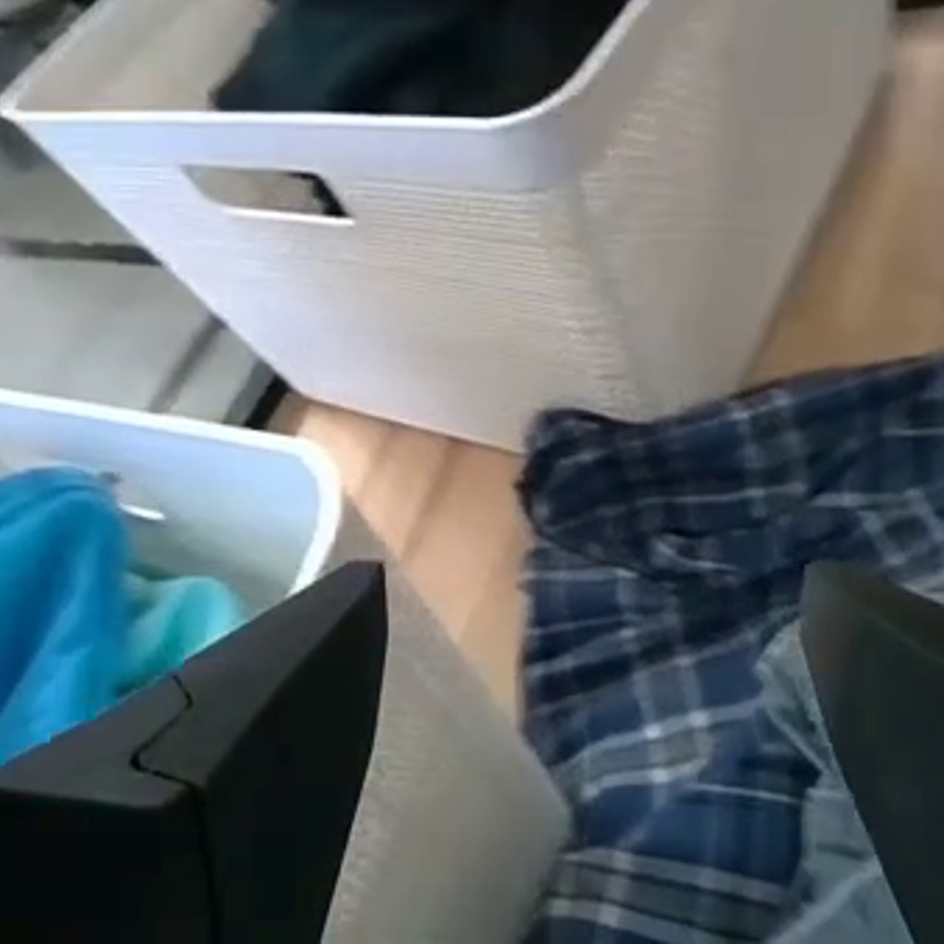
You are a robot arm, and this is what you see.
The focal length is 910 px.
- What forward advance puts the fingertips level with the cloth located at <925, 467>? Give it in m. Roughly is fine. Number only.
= 0.23
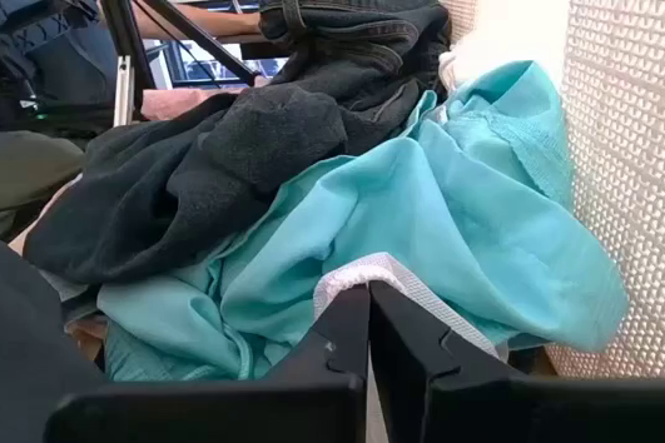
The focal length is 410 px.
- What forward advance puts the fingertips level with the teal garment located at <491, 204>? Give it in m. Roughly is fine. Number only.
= 0.06
